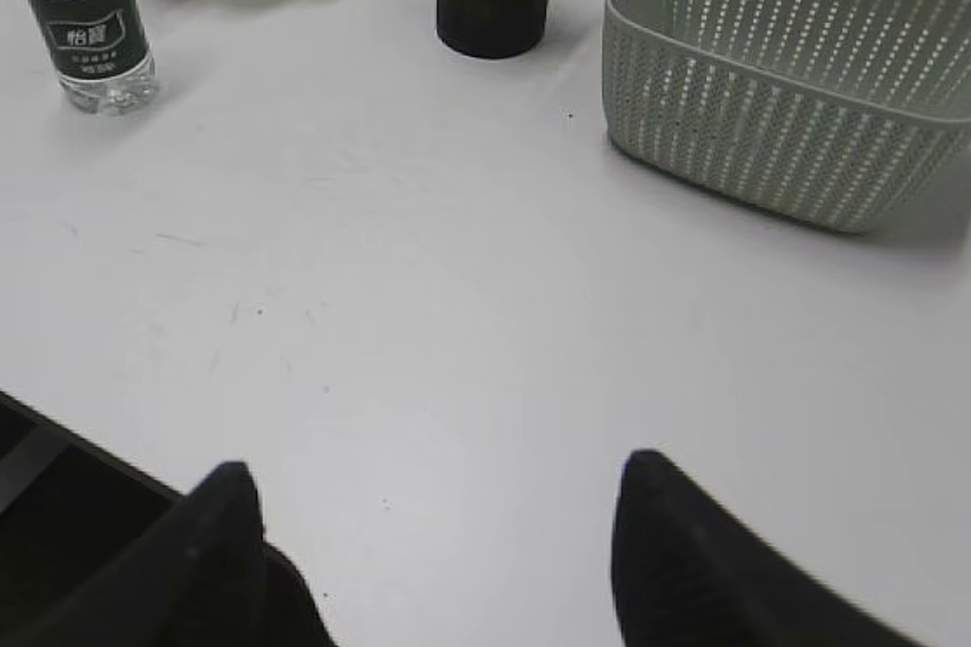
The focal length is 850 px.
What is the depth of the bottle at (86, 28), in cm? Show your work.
True size ≈ 5.4 cm
Endpoints: (45, 40), (137, 14)
Size in the image = √((137 - 45)² + (40 - 14)²) = 96 px
Distance = focal length × true size / size in the image = 850 × 5.4 / 96 = 47.8 cm
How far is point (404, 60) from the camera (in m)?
0.58
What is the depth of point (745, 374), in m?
0.42
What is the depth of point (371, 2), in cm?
62.6
